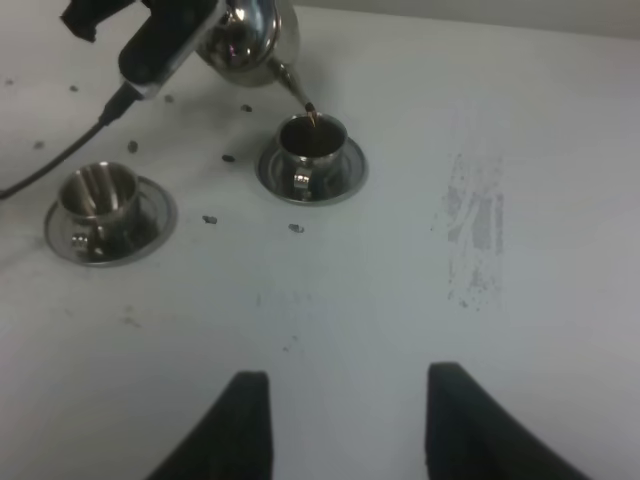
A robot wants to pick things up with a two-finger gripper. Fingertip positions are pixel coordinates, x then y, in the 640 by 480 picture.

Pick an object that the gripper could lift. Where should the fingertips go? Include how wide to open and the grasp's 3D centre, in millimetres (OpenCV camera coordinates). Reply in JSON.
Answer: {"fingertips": [[49, 237], [162, 200]], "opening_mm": 87, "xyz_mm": [-162, -20, 468]}

